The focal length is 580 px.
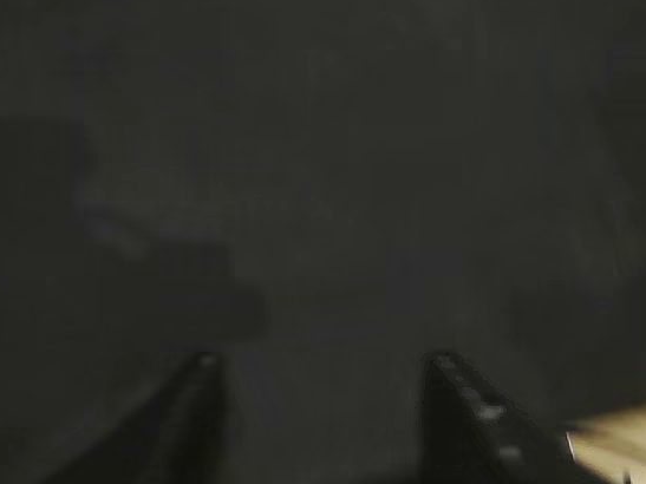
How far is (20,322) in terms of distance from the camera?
0.236 meters

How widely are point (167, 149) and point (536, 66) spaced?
187mm

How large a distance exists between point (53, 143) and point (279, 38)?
0.113m

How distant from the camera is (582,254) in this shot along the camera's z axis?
28.3cm

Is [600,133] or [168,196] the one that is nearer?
[168,196]

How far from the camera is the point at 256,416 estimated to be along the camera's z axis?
0.245 meters

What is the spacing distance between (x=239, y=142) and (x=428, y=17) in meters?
0.115

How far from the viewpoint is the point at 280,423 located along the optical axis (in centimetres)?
24.6

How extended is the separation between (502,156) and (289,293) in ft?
0.405

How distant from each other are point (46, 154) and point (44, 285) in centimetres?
5.7

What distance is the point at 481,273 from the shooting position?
0.272 m

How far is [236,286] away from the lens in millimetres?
253

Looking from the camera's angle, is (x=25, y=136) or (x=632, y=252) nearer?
(x=25, y=136)

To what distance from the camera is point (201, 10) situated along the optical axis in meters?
0.272

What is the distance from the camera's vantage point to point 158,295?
0.810 feet

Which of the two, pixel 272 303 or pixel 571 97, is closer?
pixel 272 303

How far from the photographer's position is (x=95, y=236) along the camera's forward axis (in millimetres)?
247

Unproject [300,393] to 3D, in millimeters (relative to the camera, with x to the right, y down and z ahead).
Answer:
(-10, 65, 250)

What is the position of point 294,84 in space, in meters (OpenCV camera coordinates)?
(-0.013, -0.074, 0.273)

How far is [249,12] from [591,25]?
0.577ft

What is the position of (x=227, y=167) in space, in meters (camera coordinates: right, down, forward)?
(-0.043, -0.034, 0.262)
